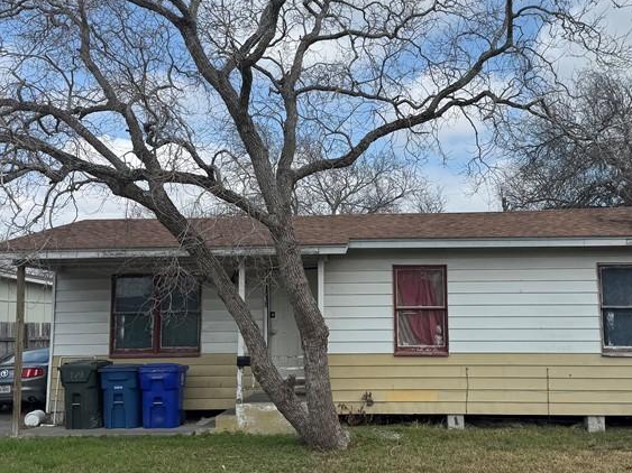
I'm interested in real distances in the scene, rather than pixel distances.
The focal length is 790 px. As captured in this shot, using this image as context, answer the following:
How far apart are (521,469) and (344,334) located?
4.26 metres

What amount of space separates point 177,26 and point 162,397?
566cm

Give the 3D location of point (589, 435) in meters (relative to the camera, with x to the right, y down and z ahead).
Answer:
(3.94, 2.86, 11.23)

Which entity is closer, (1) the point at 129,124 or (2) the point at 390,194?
(1) the point at 129,124

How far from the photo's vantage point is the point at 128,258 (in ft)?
40.8

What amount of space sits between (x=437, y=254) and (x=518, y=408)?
2657 mm

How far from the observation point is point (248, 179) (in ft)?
33.0

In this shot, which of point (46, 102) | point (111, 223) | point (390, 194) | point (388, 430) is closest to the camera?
point (46, 102)

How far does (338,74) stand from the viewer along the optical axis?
11.4m

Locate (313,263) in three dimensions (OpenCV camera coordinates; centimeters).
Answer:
(-3, 45, 1289)

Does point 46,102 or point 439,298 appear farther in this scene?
point 439,298

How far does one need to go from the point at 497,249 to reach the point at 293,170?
3779mm

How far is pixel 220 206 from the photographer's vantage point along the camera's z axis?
9.97m

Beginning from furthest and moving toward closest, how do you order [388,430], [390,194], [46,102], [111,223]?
[390,194], [111,223], [388,430], [46,102]

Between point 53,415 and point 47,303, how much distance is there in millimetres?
16324

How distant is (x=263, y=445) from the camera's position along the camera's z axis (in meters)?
10.2

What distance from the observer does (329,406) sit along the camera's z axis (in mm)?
9775

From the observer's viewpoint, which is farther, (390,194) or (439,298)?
(390,194)

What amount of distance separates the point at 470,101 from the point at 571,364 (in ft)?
15.3

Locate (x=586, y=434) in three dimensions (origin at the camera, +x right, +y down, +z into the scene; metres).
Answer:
(3.93, 2.88, 11.34)

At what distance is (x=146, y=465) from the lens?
897 cm

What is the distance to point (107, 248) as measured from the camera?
12299mm

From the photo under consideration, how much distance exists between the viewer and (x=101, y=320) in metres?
13.2
